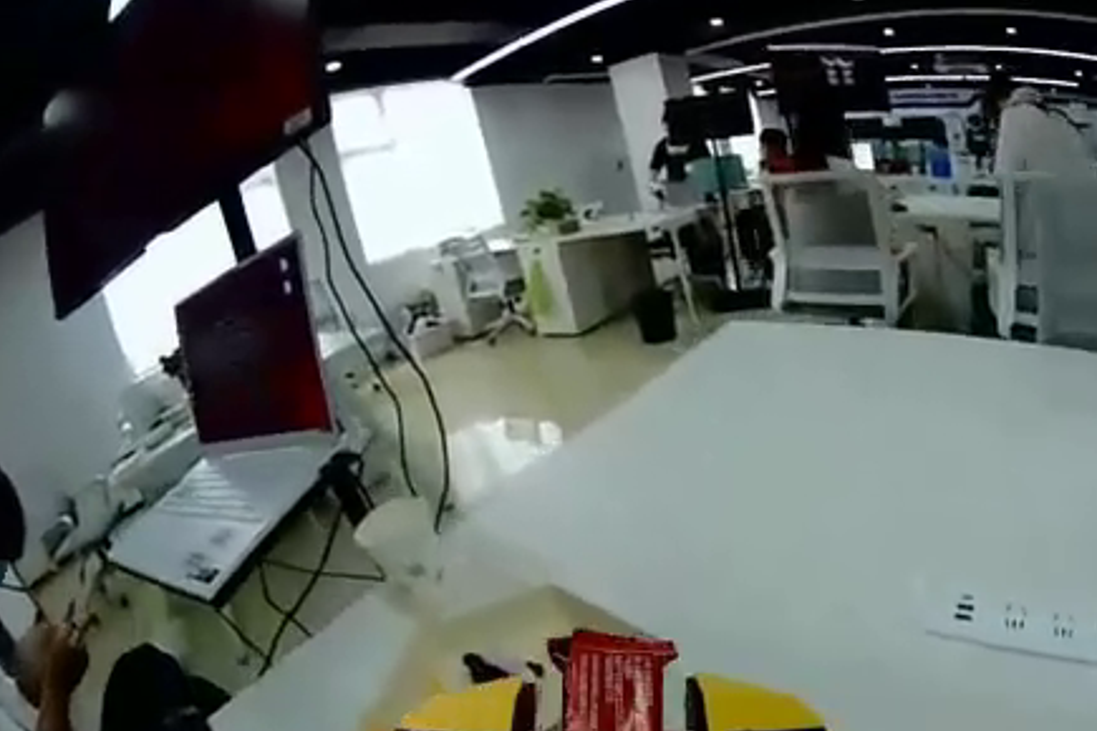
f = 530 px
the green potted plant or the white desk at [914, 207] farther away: the green potted plant
